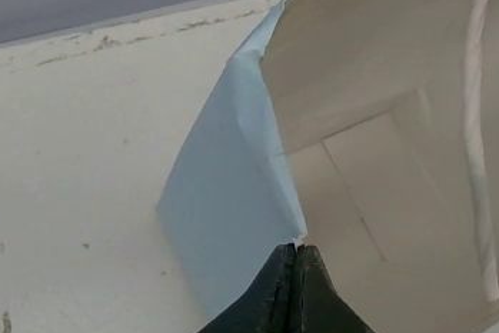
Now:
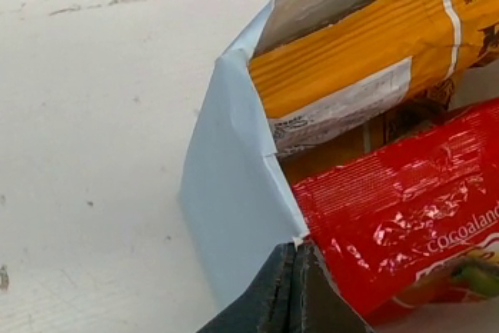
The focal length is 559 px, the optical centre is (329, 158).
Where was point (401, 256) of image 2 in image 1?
moved
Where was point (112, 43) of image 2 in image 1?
[98, 88]
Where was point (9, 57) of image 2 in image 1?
[1, 110]
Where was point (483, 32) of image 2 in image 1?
moved
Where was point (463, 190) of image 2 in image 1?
moved
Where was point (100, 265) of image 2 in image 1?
[98, 304]
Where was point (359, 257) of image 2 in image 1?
hidden
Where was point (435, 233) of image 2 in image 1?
moved
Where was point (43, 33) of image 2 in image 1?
[32, 84]
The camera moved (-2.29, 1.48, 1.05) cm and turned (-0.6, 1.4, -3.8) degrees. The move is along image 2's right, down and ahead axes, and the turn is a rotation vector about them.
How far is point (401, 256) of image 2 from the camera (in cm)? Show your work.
Same point in image 1: it moved, so can't triangulate
Depth by eye ≈ 21.9 cm
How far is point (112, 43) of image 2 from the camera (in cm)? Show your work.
Same point in image 1: (98, 88)
Lens distortion: small
Without the rotation = (98, 88) rotated by (0.6, -1.4, 3.8) degrees = (87, 65)
Shift in x = 87 - 112 = -25 px
Pixels from centre = 87 - 329 = -242 px
Depth = (focal length · move right - pixels from centre · move ahead) / shift = (559 · (-2.29) - (-242) · 1.05) / (-25) = (-1280.11 - (-254.1)) / (-25) = -1026.01 / (-25) = 41.0 cm
